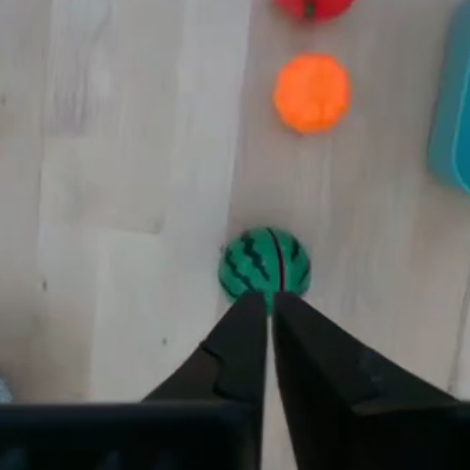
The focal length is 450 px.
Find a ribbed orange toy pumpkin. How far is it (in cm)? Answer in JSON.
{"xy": [312, 93], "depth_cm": 28.9}
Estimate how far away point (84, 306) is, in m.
0.347
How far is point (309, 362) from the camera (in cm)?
7.2
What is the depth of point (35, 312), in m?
0.348
